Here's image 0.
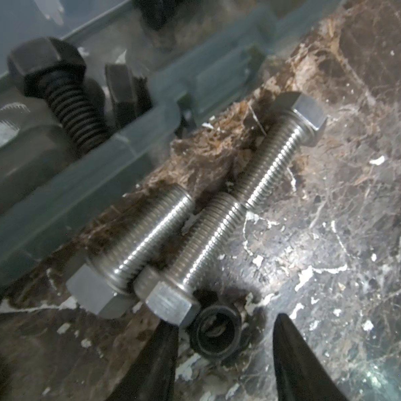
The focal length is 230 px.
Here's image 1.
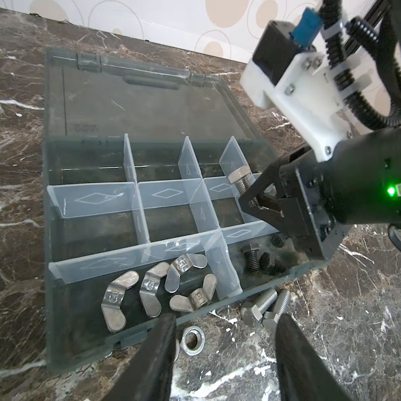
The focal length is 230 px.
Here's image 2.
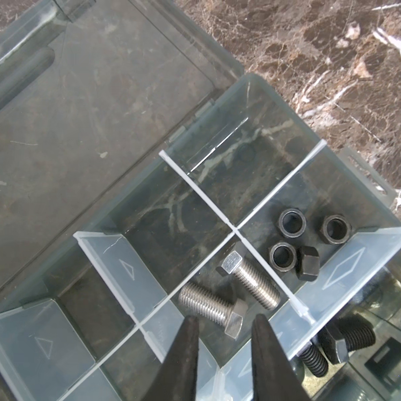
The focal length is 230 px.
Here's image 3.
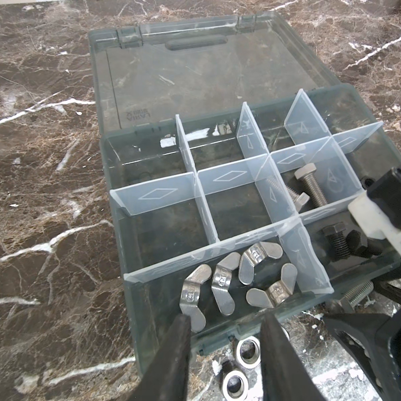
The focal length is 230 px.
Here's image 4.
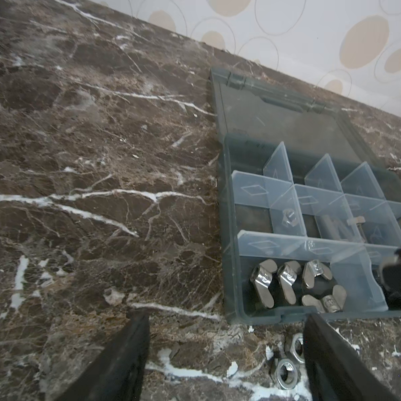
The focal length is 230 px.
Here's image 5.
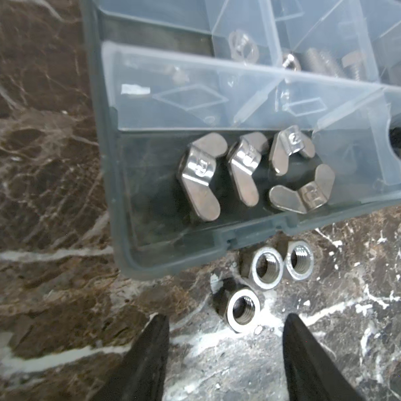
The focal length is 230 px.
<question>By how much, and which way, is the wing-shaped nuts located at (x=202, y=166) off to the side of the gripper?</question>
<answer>That's 1.1 cm to the left.</answer>
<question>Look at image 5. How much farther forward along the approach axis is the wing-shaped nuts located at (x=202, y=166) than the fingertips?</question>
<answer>It's 5.2 cm.</answer>
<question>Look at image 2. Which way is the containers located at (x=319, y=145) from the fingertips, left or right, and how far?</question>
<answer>Approximately 5.6 cm to the right.</answer>
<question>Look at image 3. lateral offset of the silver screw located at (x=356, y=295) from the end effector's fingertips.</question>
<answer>Close to 13.0 cm to the right.</answer>
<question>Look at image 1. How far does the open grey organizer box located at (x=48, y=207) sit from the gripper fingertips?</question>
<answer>The open grey organizer box located at (x=48, y=207) is 18.9 cm away.</answer>
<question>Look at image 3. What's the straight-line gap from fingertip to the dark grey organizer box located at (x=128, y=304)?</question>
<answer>The dark grey organizer box located at (x=128, y=304) is 10.2 cm away.</answer>
